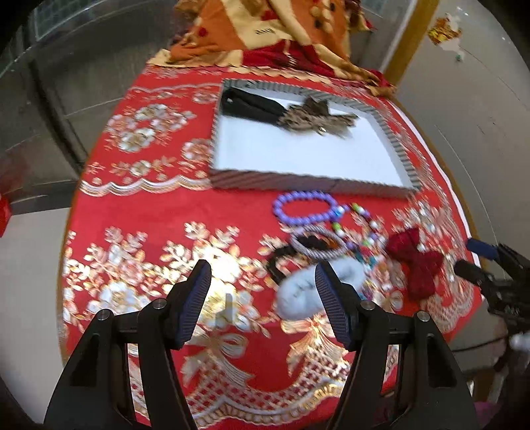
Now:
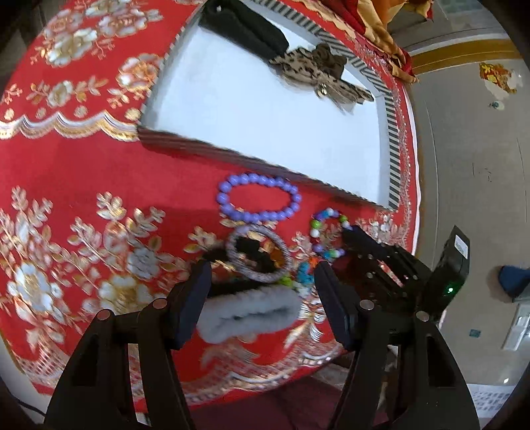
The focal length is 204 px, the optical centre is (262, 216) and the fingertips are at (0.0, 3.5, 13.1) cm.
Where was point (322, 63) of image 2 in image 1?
[312, 111]
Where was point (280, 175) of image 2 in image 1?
[313, 188]
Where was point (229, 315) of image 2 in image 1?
[302, 284]
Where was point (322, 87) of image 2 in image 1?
[320, 126]
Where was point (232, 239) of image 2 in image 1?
[293, 236]
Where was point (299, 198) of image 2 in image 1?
[335, 202]
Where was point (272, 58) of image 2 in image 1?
[277, 120]
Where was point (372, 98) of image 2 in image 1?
[357, 117]
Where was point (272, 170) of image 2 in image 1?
[305, 183]
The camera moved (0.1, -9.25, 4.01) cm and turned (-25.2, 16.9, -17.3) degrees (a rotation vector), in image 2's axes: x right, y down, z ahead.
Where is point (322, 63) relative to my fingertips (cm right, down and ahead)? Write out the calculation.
Match in image 1: (312, 111)
Lens distortion: too large to triangulate
Depth ≈ 19.8 cm
Right of the camera ≈ 7.7 cm
Down from the camera ≈ -19.6 cm
Offset = (right, down, depth) − fingertips = (7.7, -19.6, 19.8) − (0.0, 3.5, 13.1) = (7.7, -23.1, 6.7) cm
Would the fingertips close on that exact spot? no
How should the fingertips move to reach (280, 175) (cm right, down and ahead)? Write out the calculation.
Match in image 1: (313, 188)
Lens distortion: small
With the camera's turn undone = (313, 188) rotated by (25.2, -16.9, 17.3) degrees = (276, 98)
Parallax in y = 98 − 175 = -77 px
Pixels from centre = 98 − 216 = -118 px
Depth = (focal length × move down − pixels from centre × move ahead) / parallax = (204 × (-9.25) − (-118) × 4.01) / (-77) = (-1887 − (-473.18)) / (-77) = -1413.82 / (-77) = 18.4 cm
Right of the camera = (x − centre x) × depth / focal length = (280 − 262) × 18.4 / 204 = 1.6 cm
Down from the camera = (y − centre y) × depth / focal length = (175 − 216) × 18.4 / 204 = -3.7 cm
Offset = (right, down, depth) − fingertips = (1.6, -3.7, 18.4) − (0.0, 3.5, 13.1) = (1.6, -7.2, 5.3) cm
Would the fingertips close on that exact spot? no
